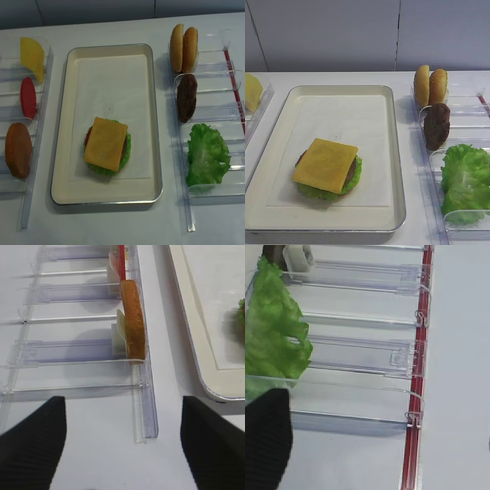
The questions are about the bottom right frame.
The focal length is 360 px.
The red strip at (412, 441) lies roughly 17.9 cm from the fingertips.
